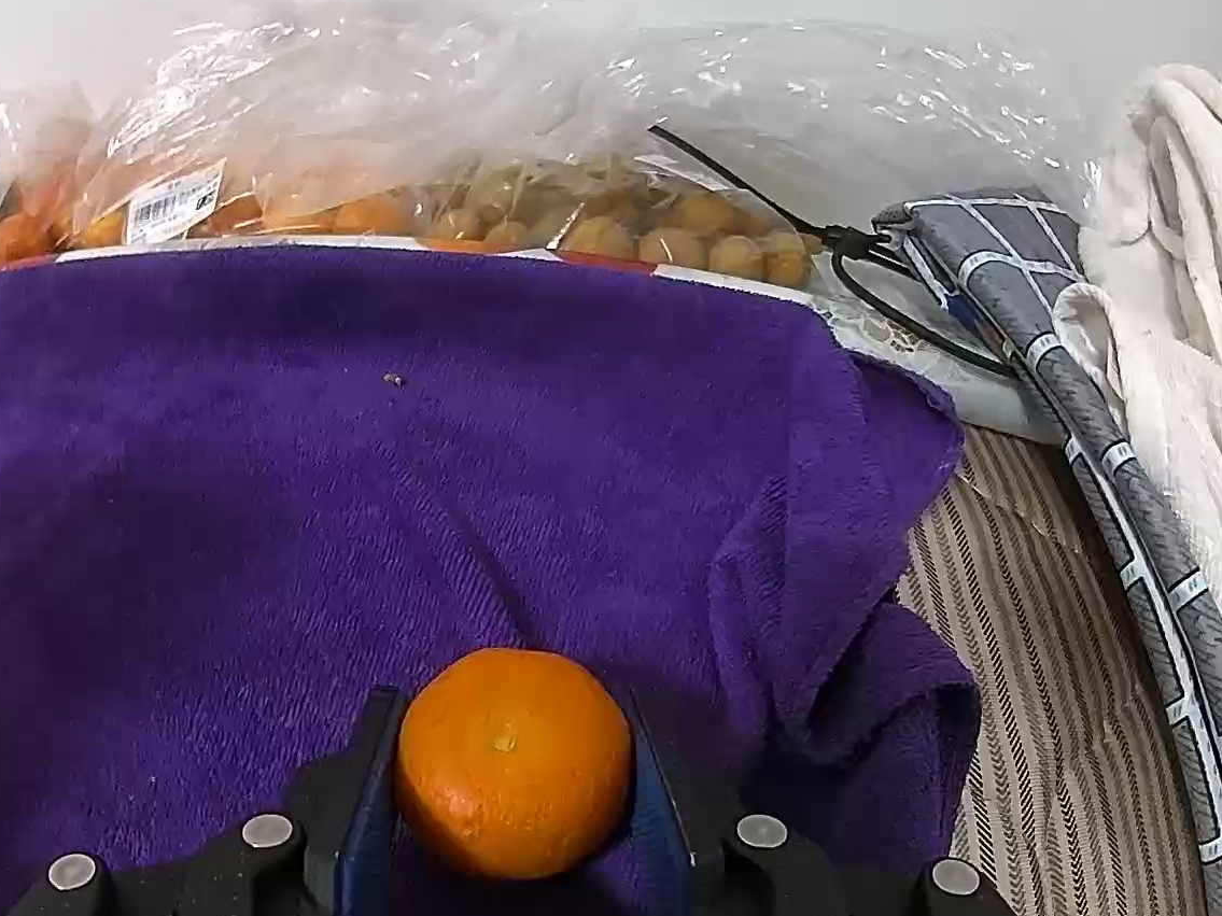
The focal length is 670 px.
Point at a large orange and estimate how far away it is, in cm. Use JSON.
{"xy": [515, 748], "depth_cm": 9.4}
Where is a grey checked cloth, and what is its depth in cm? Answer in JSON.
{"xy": [999, 253], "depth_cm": 17.3}
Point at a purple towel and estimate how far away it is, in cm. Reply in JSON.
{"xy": [180, 501], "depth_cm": 16.4}
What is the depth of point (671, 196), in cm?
22.9
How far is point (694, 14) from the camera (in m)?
0.182
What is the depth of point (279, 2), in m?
0.224
